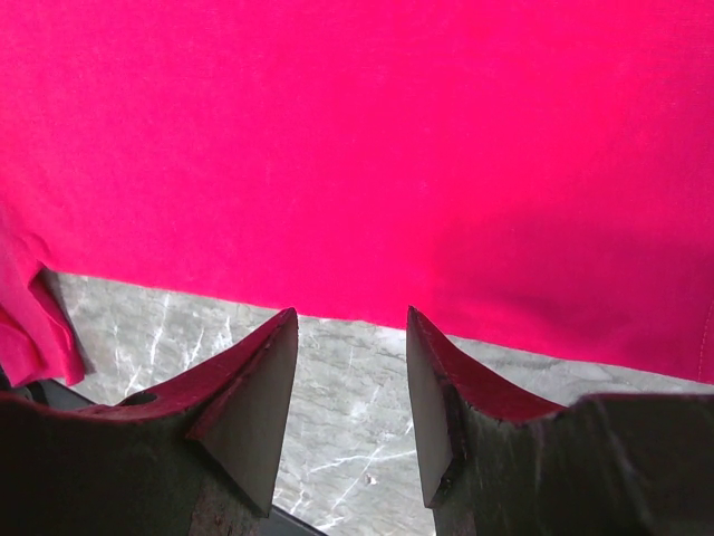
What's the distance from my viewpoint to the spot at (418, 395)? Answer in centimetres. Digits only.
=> 11.1
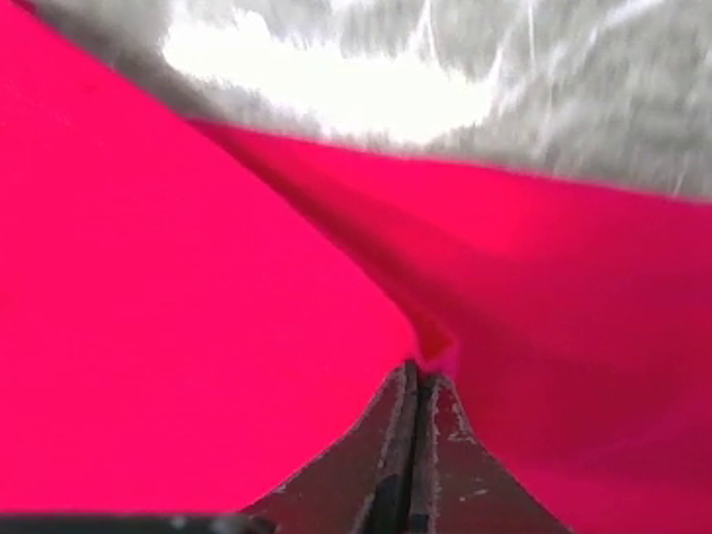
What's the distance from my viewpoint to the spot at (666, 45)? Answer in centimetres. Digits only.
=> 17.3
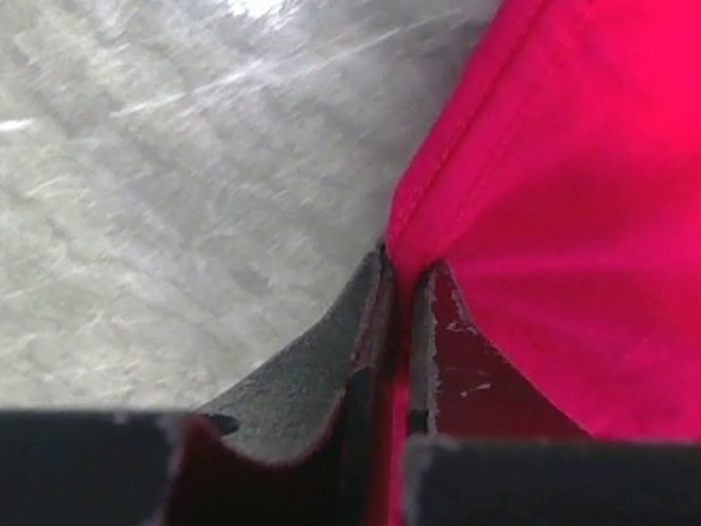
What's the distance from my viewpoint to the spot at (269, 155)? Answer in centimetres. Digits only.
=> 14.4
